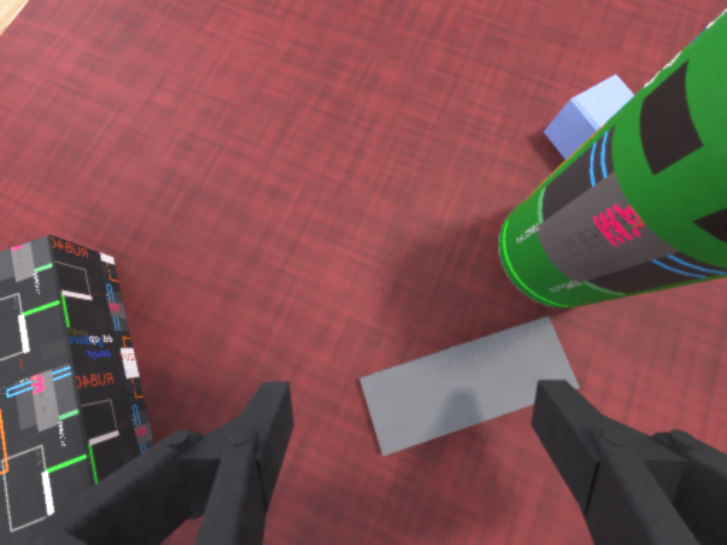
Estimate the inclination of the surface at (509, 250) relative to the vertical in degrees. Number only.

0

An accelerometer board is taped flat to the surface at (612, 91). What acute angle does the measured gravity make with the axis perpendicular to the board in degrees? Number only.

0

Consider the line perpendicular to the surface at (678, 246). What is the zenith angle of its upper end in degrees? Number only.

90

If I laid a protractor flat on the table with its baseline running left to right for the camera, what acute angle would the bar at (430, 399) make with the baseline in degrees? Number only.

18

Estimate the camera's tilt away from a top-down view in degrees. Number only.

13

